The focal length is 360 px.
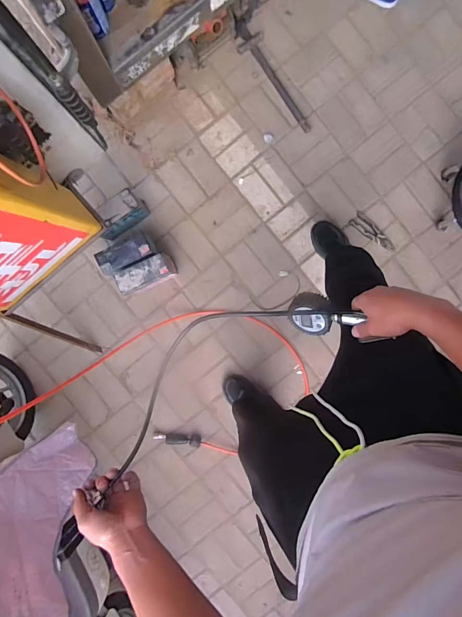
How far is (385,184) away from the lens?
129.9 centimetres

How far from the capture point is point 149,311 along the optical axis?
1339mm

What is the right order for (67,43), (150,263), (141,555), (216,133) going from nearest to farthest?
1. (141,555)
2. (67,43)
3. (150,263)
4. (216,133)

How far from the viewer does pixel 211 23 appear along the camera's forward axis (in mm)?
1071

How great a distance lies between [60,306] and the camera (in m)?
1.335

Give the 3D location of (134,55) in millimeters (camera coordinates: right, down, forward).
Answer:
(-274, -715, 1014)

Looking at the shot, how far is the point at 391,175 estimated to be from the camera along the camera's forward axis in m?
1.295

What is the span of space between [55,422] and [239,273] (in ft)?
2.876

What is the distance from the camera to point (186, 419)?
1352 millimetres

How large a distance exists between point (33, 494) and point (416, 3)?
6.347ft

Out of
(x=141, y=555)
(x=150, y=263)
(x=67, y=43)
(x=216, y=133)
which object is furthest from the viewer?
(x=216, y=133)

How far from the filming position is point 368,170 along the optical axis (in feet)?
4.262

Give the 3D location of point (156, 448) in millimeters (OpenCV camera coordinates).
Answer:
(-279, 522, 1337)

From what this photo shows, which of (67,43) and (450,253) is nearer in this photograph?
(67,43)

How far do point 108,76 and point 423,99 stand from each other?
1.071m

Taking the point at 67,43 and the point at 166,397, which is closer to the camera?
the point at 67,43

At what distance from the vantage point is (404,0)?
1.232 meters

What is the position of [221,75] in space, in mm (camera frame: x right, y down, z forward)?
(-34, -826, 1275)

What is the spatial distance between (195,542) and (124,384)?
0.670 m

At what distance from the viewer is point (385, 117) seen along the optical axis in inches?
50.92

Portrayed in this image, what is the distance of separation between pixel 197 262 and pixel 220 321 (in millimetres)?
237

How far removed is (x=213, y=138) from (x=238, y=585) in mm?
1665

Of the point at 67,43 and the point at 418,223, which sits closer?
the point at 67,43
